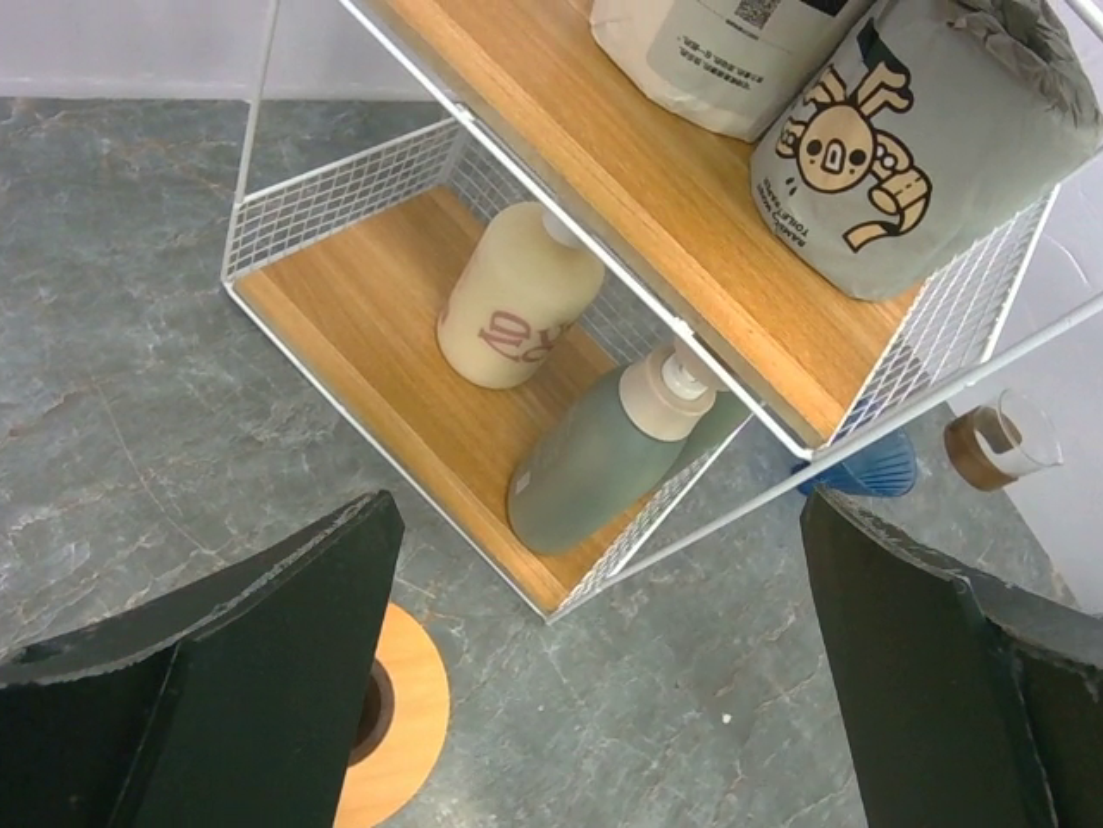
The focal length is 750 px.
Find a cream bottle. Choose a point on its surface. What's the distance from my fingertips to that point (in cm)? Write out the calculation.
Where the fingertips would meet: at (599, 509), depth ≈ 14.9 cm
Cream bottle: at (528, 288), depth ≈ 43.2 cm
Ahead = object depth − fingertip depth = 43.2 − 14.9 = 28.3 cm
Right of the fingertips ≈ -4.5 cm
Down from the fingertips ≈ -9.2 cm
Total distance = √(ahead² + right² + down²) = √(28.3² + (-4.5)² + (-9.2)²) = 30.1 cm
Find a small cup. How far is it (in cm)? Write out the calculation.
Pixel: (1000, 439)
Opposite edges: (985, 404), (1016, 479)
Apparent size = √((1016 − 985)² + (479 − 404)²) = 81 px
Actual size ≈ 6.8 cm
Distance from the camera = focal length × actual size / apparent size = 750 × 6.8 / 81 = 63.0 cm
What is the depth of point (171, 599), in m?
0.09
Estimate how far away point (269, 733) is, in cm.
9.2
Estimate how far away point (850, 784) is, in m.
0.53
